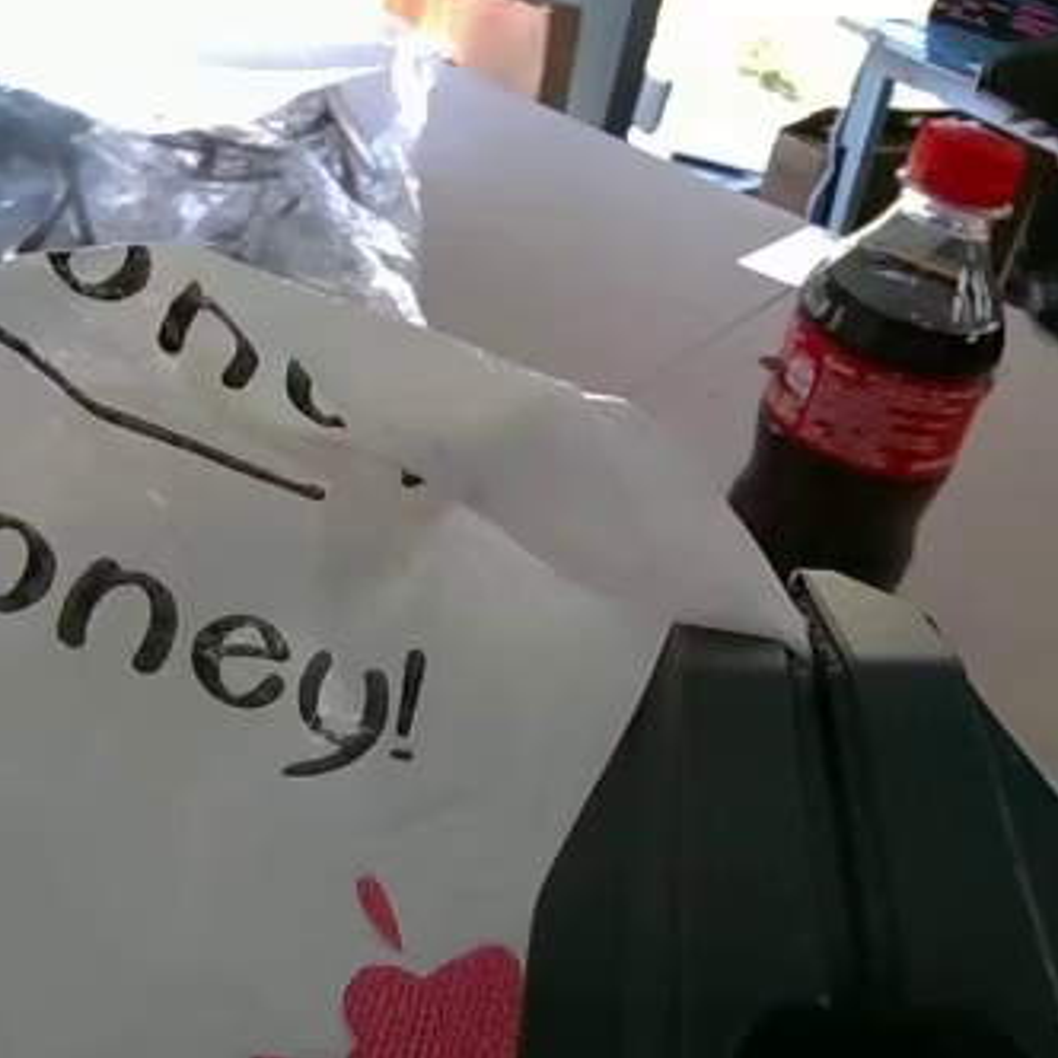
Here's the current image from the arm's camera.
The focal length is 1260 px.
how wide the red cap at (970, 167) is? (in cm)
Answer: Edge to edge, the red cap at (970, 167) spans 2.9 centimeters.
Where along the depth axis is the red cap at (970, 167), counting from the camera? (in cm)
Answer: Looking through the camera, the red cap at (970, 167) is about 32.3 centimeters away.
